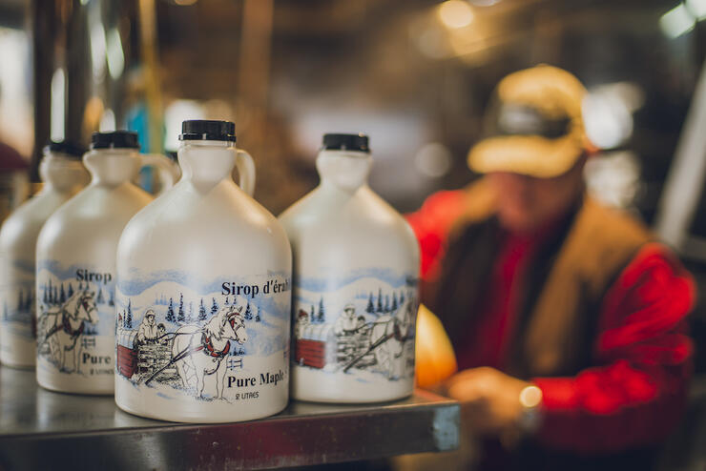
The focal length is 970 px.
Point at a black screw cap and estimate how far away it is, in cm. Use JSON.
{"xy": [208, 131], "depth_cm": 86.8}
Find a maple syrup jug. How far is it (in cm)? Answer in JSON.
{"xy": [204, 295], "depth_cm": 84.7}
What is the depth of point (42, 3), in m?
1.10
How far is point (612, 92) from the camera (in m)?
1.98
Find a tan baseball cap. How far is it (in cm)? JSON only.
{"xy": [532, 125], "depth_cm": 162.3}
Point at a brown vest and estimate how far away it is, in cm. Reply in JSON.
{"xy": [545, 284], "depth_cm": 160.9}
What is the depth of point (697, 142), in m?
1.83
